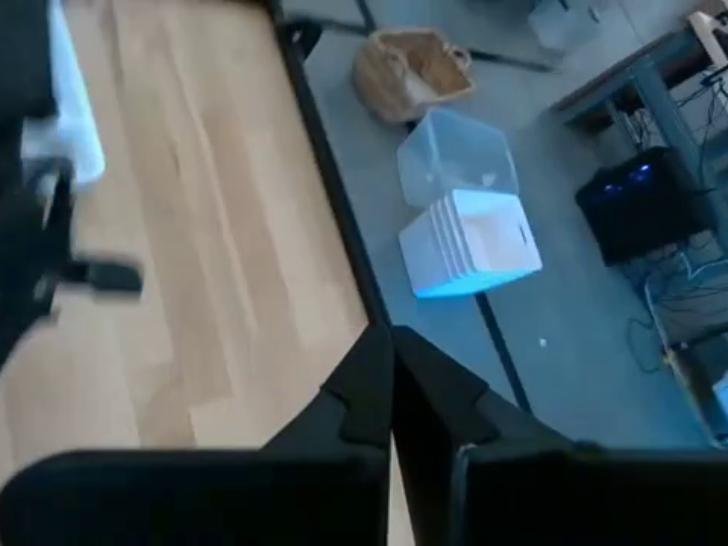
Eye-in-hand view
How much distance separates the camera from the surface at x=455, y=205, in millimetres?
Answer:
1676
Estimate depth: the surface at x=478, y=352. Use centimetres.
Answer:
193.1
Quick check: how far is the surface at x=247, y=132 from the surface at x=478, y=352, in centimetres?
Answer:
151.5
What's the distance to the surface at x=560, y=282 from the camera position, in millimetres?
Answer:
2400
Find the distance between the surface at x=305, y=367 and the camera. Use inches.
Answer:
21.6
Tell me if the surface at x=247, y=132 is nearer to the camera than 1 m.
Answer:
yes
